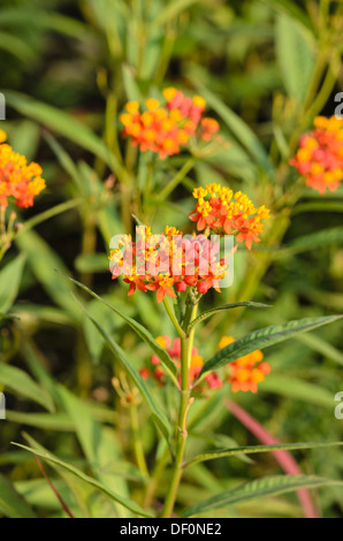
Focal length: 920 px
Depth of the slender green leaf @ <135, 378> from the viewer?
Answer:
I'd say 0.432 m.
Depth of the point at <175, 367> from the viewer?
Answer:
I'd say 0.433 m.
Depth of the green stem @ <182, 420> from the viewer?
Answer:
I'd say 0.433 m.
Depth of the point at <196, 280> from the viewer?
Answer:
I'd say 0.405 m.
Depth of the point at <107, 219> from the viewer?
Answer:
I'd say 0.630 m.
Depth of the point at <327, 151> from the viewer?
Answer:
I'd say 0.549 m.
